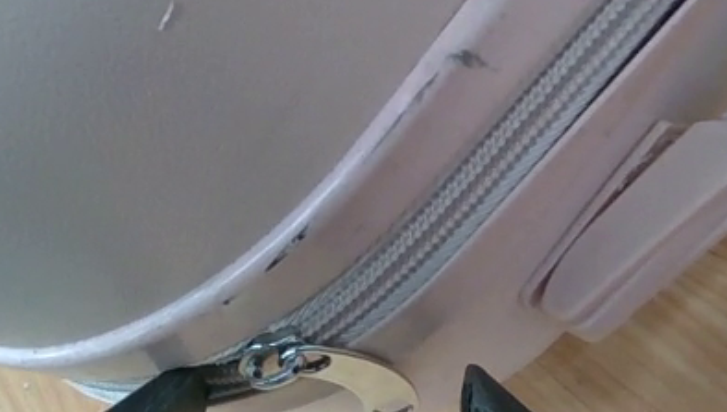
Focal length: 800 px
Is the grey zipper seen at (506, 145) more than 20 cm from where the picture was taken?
no

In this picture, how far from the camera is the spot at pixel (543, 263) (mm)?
154 mm

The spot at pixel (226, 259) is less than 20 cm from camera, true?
yes

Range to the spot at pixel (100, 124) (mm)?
97 mm

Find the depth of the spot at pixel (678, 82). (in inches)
5.1 in

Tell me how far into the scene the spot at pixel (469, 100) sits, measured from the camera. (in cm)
11.2 cm

